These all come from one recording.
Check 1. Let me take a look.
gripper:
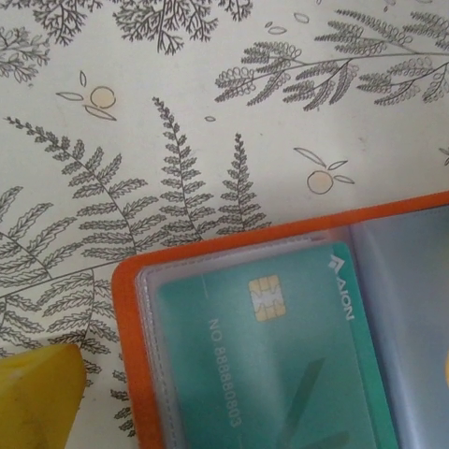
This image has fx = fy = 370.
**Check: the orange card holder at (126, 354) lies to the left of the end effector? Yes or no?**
Yes.

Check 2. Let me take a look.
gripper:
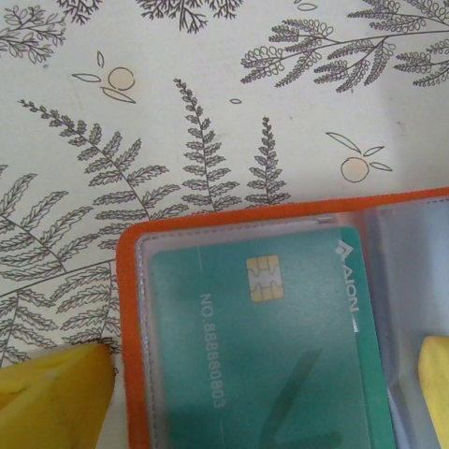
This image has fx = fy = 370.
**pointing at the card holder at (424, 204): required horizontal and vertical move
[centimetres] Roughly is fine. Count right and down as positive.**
+4, -3

